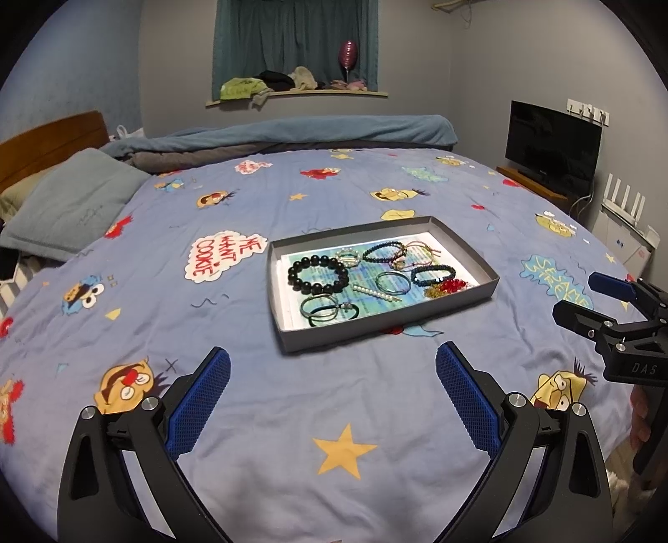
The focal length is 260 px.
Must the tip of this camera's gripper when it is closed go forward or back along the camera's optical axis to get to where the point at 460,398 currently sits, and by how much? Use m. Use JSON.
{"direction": "back", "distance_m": 0.049}

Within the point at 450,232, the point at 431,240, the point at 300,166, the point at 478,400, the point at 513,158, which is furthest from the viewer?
the point at 513,158

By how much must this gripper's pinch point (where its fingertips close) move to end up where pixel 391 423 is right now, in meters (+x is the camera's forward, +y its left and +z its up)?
(0.067, -0.051, -0.096)

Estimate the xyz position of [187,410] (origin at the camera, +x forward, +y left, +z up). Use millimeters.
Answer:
(66, 48, -45)

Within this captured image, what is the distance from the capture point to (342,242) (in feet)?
1.382

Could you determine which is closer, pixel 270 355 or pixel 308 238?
pixel 270 355

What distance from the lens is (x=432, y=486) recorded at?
0.477ft

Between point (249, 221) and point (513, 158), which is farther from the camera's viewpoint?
point (513, 158)

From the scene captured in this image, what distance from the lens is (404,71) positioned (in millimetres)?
1764

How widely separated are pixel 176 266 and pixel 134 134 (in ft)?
5.772

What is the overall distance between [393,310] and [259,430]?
0.589 ft

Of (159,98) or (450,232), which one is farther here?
(159,98)

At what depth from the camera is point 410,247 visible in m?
0.420

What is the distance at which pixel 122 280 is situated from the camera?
35.2cm

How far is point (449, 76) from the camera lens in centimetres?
180.1

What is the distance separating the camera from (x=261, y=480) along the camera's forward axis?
15.5 cm

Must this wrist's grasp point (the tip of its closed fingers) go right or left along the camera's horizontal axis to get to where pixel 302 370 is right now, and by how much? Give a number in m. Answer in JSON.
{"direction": "left", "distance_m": 0.031}

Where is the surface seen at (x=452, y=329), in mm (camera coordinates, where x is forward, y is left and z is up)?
(278, -141, -63)

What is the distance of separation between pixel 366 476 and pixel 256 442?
0.320 ft

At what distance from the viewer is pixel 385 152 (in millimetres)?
1031

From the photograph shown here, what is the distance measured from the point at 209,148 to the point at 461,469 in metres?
1.273

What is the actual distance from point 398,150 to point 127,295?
1.143 meters

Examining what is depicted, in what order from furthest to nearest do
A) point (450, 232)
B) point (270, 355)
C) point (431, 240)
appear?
point (431, 240), point (450, 232), point (270, 355)

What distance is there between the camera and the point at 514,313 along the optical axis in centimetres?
28.6

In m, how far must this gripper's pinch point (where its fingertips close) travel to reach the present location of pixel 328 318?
0.174

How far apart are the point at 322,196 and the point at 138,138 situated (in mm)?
1107

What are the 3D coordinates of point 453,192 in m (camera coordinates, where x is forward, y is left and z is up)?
(0.634, -0.333, 0.231)
